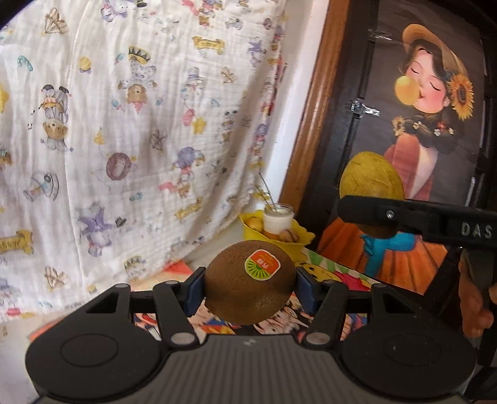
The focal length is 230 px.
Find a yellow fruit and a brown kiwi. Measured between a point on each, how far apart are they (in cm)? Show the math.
Yellow fruit: pixel (256, 223), depth ≈ 63.9 cm
Brown kiwi: pixel (237, 298), depth ≈ 11.6 cm
Offset across the image ≈ 3.1 cm
Depth offset = 63.9 - 11.6 = 52.3 cm
Total distance = √(offset across the image² + depth offset²) = √(3.1² + 52.3²) = 52.4 cm
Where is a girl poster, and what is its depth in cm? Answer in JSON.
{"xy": [421, 119], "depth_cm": 69.2}
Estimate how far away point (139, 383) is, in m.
0.039
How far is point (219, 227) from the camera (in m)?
0.558
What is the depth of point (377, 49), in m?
0.687
